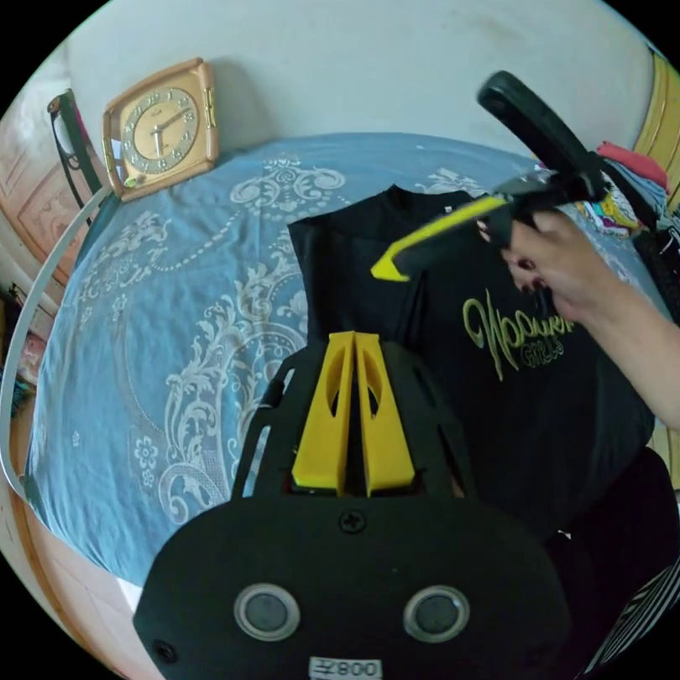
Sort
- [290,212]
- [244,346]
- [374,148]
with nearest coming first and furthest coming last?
1. [244,346]
2. [290,212]
3. [374,148]

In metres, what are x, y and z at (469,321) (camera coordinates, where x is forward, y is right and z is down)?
(0.229, 0.139, -0.020)

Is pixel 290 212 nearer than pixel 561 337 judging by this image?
No

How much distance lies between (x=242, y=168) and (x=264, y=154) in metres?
0.079

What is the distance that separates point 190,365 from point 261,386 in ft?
0.314

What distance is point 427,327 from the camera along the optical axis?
23.8cm

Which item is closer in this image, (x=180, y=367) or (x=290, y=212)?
(x=180, y=367)

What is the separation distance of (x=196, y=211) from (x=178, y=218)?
0.139 ft

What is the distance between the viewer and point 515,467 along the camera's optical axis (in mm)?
164

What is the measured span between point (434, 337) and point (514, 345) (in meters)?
0.101

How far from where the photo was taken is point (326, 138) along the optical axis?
0.510m

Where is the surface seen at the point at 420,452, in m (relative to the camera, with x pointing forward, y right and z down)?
(0.065, 0.025, 0.035)

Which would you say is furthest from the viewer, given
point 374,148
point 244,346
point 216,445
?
point 374,148

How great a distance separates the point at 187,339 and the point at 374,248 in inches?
10.29

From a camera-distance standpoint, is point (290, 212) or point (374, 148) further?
point (374, 148)

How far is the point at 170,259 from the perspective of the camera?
1.061ft

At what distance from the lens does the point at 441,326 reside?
235mm

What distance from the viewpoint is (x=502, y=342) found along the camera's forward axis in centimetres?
22.4

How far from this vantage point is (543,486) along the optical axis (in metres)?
0.148

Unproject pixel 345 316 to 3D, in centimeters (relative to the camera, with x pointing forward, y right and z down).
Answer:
(24.5, 0.5, -2.4)

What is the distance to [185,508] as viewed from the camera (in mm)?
166

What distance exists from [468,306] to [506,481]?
7.28 inches

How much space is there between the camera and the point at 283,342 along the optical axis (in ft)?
0.805
